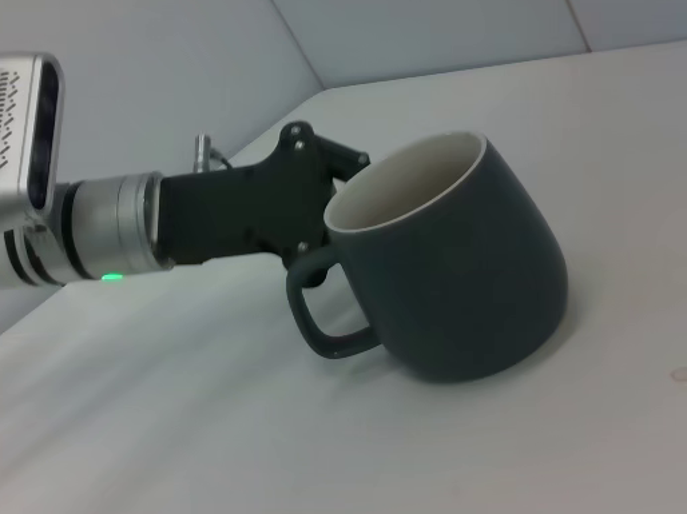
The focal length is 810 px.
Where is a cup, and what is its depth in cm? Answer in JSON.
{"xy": [460, 266], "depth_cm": 34.0}
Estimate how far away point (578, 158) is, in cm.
48.7
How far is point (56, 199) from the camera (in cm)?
43.3
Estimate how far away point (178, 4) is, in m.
0.86
